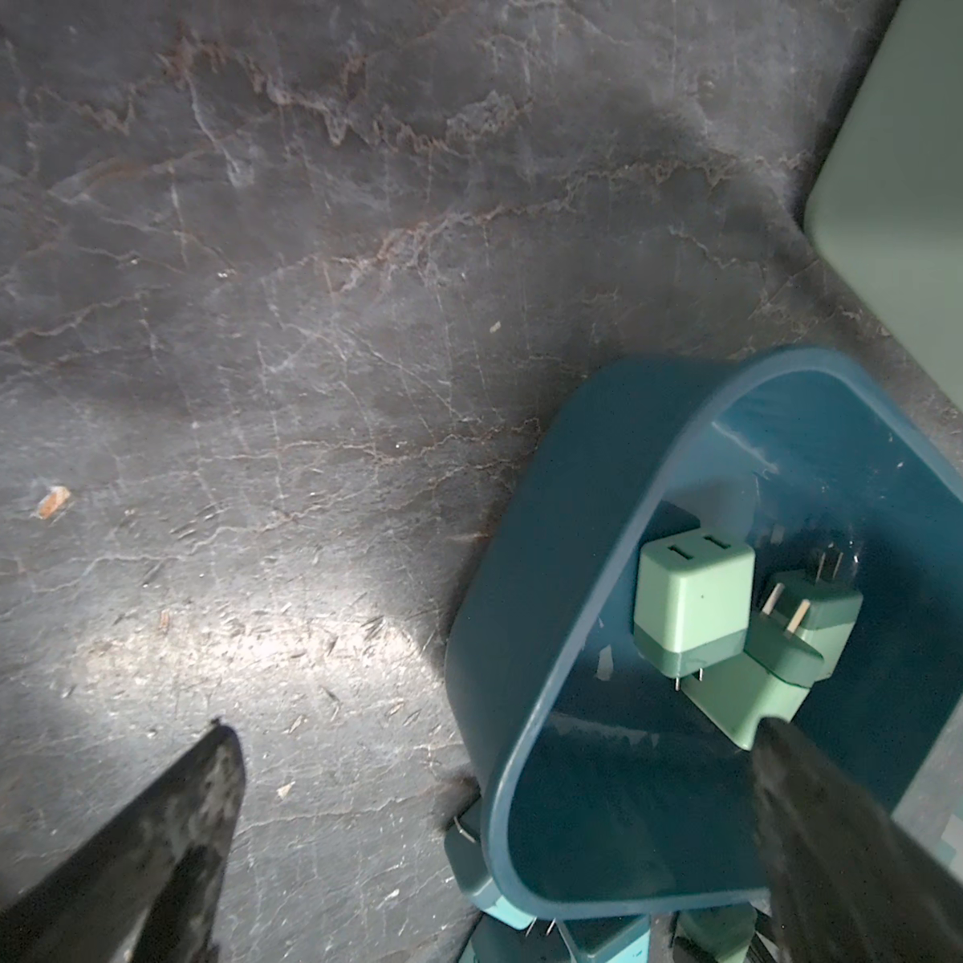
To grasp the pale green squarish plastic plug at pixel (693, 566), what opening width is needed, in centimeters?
4.5 cm.
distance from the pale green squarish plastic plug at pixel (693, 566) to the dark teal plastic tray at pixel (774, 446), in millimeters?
66 mm.
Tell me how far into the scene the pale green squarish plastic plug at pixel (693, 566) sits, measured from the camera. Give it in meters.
0.199 m.
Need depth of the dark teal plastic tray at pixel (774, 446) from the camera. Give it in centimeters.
22.4 cm.
